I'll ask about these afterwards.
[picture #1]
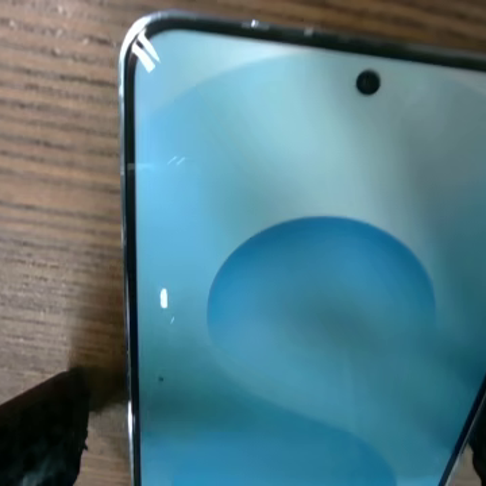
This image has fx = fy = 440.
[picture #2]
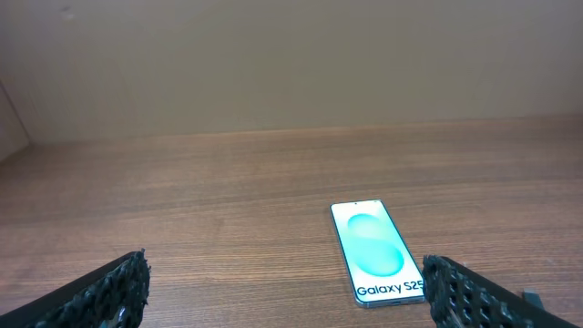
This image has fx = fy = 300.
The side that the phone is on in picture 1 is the right.
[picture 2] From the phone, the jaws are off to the left as seen in the photo.
